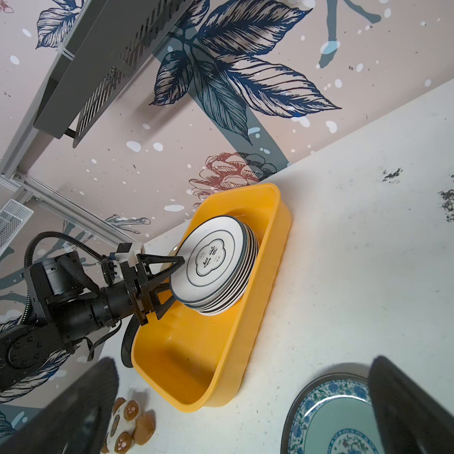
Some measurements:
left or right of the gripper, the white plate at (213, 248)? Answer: left
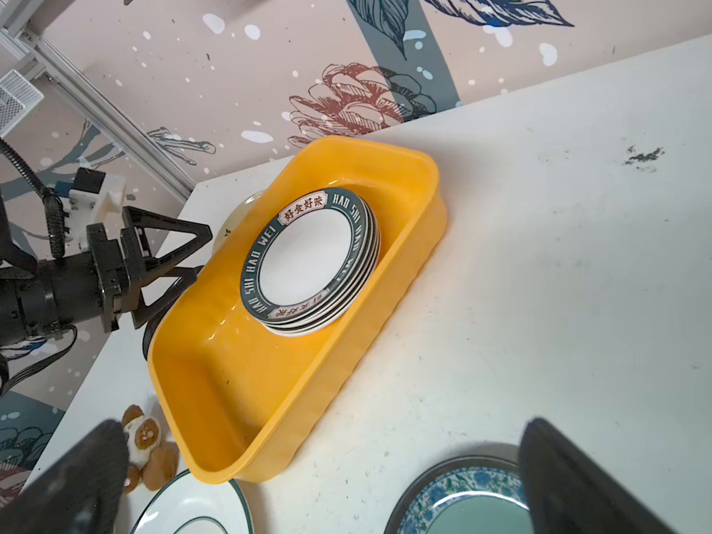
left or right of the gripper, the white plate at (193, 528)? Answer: left
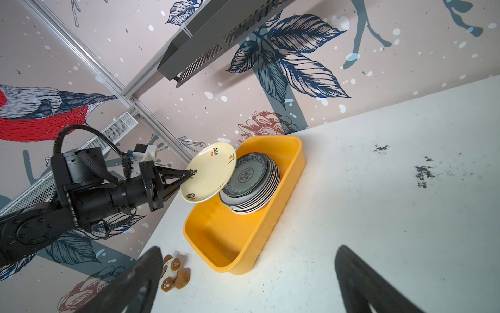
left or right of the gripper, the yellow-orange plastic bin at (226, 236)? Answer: left
